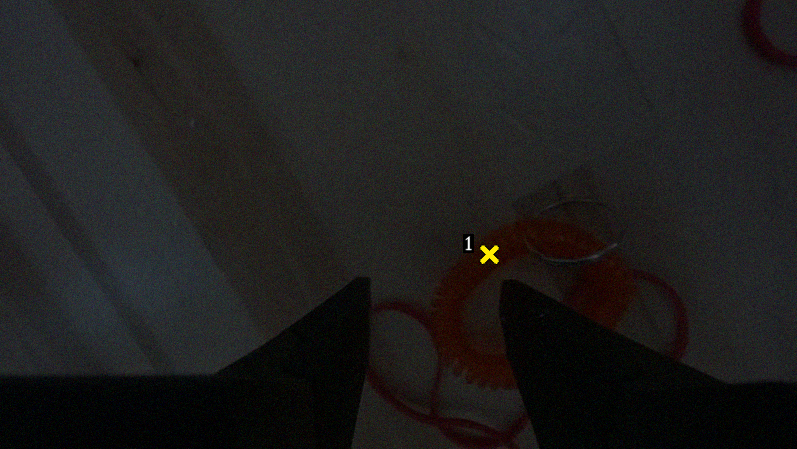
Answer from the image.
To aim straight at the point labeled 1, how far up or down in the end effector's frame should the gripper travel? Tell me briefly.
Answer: Around 1 centimeter up, I think.
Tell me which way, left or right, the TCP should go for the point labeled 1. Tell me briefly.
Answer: That's right.
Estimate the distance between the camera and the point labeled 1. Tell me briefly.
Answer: Somewhere near 11 centimeters.
